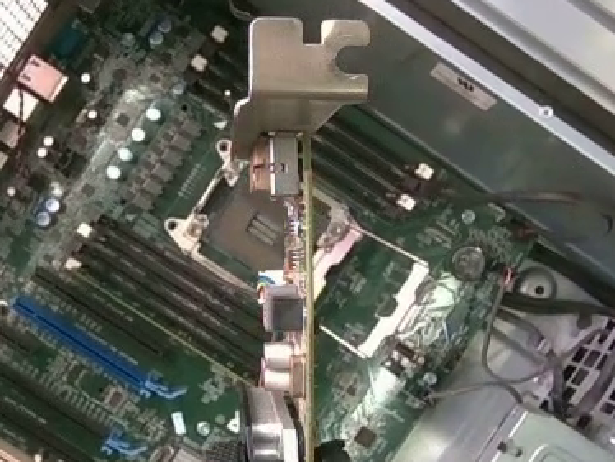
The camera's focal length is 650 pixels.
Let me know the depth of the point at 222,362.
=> Its depth is about 14.7 inches.
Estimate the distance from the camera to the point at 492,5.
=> Roughly 16.9 inches.
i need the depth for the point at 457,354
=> The point at 457,354 sits about 15.7 inches away.
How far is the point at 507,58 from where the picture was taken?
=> About 10.0 inches.
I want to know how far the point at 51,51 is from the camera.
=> About 14.3 inches.
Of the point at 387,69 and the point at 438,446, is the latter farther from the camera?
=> yep
